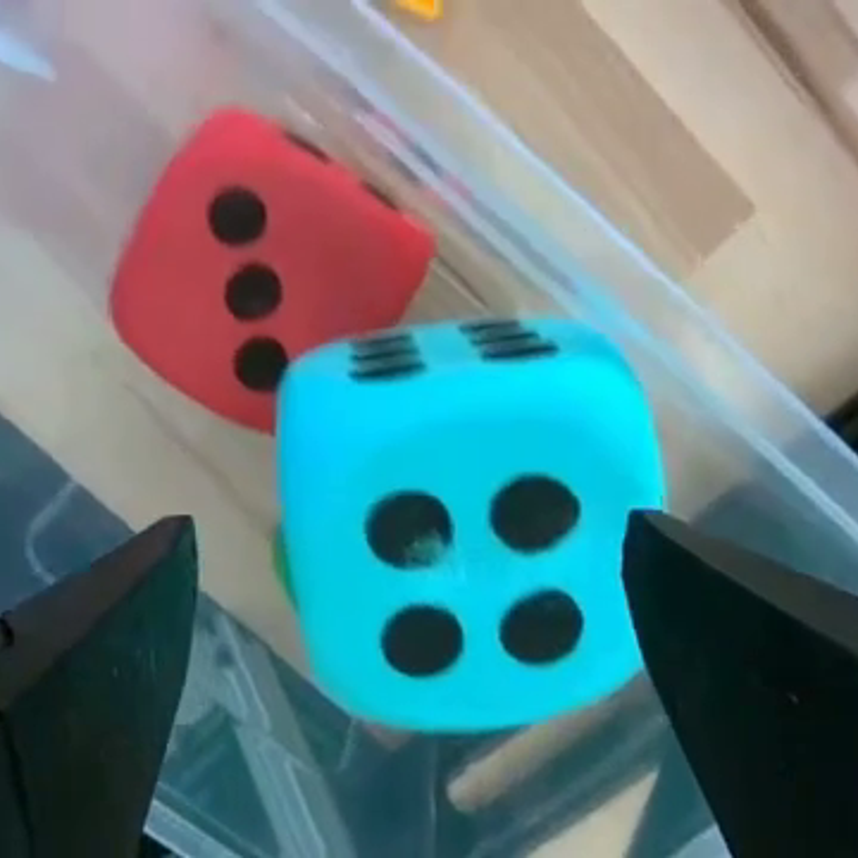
To wedge a folded napkin into the gap between the teal die at (465, 525) and the pink-red die at (263, 263), which side of the teal die at (465, 525) should it go against, from the camera's view: right or left? left
If the image were rotated by 180 degrees, would the teal die at (465, 525) lie to the left or right of the pink-red die at (263, 263)? left
